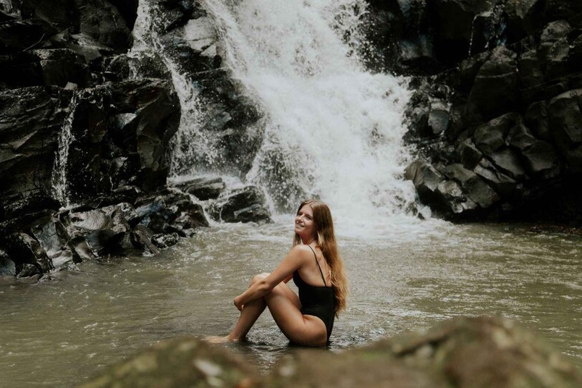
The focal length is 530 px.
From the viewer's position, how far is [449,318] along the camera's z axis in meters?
7.18

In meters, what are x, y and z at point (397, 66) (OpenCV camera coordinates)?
(4.73, -5.66, 23.69)

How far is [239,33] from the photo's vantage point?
23.1m

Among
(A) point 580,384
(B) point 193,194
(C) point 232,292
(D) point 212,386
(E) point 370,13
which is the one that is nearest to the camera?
(A) point 580,384

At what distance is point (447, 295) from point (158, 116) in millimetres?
10268

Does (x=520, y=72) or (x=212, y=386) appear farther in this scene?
(x=520, y=72)

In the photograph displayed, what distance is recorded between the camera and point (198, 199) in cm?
1663

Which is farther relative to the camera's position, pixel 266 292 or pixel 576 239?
pixel 576 239

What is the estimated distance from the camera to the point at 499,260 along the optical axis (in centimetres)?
1139

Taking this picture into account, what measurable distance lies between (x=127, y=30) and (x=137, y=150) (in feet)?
16.8

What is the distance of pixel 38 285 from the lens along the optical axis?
9.34m

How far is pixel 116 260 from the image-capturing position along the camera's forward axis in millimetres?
11361

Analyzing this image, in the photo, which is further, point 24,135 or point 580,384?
point 24,135

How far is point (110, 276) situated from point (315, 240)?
18.6 feet

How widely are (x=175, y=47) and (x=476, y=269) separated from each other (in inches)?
565

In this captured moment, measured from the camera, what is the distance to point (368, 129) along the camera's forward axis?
2130 centimetres

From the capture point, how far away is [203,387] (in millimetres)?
1730

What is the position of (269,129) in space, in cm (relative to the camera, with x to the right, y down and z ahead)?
(-77, -233, 1922)

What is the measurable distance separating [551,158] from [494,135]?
190cm

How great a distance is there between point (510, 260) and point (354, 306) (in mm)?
5016

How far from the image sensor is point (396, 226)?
15974mm

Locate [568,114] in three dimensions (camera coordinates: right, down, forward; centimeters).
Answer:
(821, -236, 1580)

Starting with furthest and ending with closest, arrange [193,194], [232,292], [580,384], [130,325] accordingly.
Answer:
[193,194]
[232,292]
[130,325]
[580,384]
